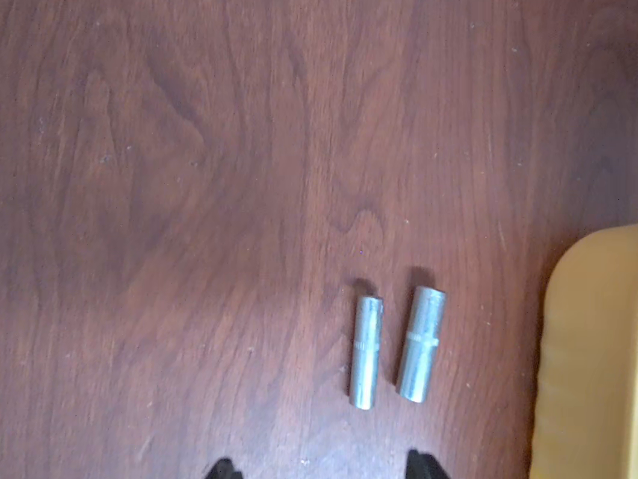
* **TCP lateral offset to the silver socket located at column 427, row 309:** 4.4 centimetres to the right.
* **remaining stroke from the gripper tips to the silver socket located at column 427, row 309:** 8.7 centimetres.
